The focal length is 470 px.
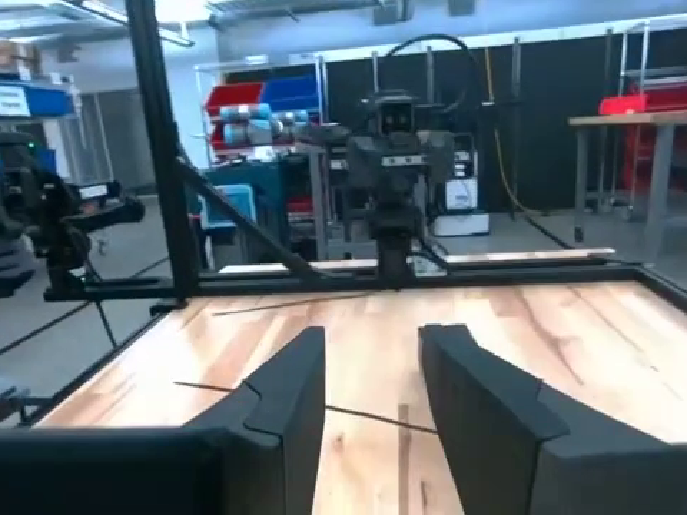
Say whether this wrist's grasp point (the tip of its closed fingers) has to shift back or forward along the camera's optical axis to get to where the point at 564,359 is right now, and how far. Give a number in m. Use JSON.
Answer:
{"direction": "forward", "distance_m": 0.337}

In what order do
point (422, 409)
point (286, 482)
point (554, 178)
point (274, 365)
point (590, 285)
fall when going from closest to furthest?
point (286, 482), point (274, 365), point (422, 409), point (590, 285), point (554, 178)

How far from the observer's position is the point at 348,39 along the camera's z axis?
14.984 ft

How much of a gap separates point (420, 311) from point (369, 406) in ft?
0.818

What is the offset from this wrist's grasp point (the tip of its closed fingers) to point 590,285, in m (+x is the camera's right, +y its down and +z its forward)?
(0.343, 0.021, 0.556)

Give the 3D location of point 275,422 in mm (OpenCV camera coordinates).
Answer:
(-9, 22, 60)

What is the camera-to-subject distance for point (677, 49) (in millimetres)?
3547

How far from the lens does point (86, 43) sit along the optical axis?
14.379ft

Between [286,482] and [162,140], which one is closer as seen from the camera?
[286,482]

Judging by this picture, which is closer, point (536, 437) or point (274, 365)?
point (536, 437)

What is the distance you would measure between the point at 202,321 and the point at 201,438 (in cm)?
67.3

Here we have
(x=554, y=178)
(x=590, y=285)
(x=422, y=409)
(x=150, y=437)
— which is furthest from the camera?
(x=554, y=178)

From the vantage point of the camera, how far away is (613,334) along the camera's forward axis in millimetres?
495

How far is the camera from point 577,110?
3.693m

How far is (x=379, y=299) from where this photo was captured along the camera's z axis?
0.692m

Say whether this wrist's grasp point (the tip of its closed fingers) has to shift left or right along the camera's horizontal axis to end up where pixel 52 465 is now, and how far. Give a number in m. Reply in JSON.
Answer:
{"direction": "left", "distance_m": 0.029}

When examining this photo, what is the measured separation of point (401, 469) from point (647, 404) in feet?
0.668

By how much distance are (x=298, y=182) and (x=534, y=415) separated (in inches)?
115.10

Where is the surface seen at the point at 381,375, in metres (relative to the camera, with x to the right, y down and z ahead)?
(0.037, 0.115, 0.452)

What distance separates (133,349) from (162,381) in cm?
13.1

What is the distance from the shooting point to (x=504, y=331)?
0.533 m

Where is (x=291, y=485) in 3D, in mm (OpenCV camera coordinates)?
(-7, 31, 62)

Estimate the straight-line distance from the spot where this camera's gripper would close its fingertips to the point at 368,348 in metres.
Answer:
0.422

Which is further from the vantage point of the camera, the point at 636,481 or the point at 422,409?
the point at 422,409

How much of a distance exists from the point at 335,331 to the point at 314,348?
50.0 centimetres

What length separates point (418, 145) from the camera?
0.579 metres

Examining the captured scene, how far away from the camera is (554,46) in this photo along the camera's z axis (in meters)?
3.673
